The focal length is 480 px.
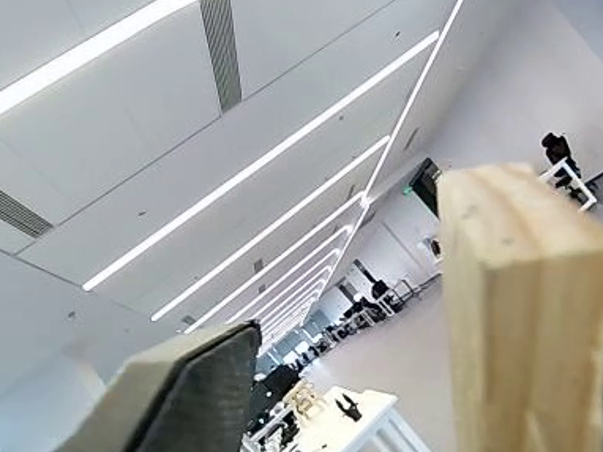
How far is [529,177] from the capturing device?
0.226ft

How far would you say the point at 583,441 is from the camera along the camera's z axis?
0.05 metres

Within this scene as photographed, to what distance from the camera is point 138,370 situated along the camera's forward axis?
0.07 m

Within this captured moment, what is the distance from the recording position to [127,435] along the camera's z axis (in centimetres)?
6.0

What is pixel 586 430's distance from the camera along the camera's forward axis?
0.05 meters
